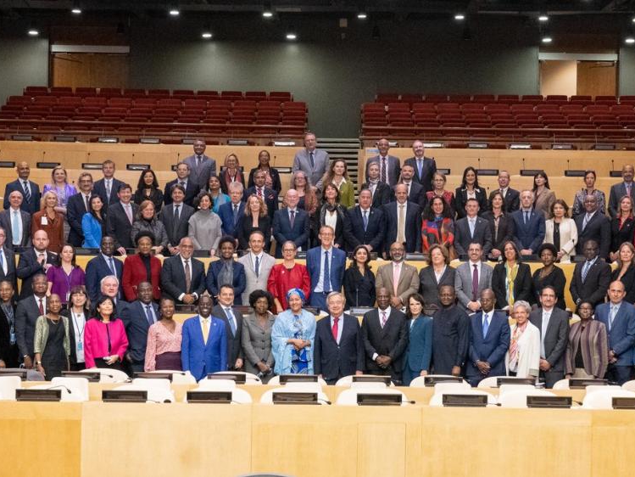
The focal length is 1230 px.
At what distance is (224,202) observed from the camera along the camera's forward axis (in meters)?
11.8

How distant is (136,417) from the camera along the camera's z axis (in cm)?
687

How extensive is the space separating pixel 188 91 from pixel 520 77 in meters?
6.35

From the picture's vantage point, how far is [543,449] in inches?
267

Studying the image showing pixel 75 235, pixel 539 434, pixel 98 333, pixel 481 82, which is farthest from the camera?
pixel 481 82

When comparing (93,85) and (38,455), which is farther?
(93,85)

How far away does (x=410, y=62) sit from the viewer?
23476 millimetres

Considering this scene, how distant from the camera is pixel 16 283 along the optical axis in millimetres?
10698

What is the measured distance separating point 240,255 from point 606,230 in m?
3.41

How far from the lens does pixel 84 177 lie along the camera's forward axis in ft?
38.8

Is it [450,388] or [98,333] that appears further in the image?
[98,333]

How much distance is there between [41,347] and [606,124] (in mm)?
12183

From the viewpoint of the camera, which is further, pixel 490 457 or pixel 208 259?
pixel 208 259

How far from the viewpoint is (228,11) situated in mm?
23303

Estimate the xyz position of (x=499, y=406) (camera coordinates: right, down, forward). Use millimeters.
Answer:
(1050, 964, 7064)

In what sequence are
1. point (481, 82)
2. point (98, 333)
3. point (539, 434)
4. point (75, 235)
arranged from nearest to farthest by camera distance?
1. point (539, 434)
2. point (98, 333)
3. point (75, 235)
4. point (481, 82)

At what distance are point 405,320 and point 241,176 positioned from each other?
3.45 meters

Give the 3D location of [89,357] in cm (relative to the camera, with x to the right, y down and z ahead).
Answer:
(-178, 93, 967)

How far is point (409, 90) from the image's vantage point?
23430 millimetres

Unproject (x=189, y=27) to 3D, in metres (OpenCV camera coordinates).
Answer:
(-2.45, -4.03, 23.64)

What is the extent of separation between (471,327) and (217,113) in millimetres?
10927

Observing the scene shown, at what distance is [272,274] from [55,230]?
7.38ft

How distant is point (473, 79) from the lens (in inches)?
922
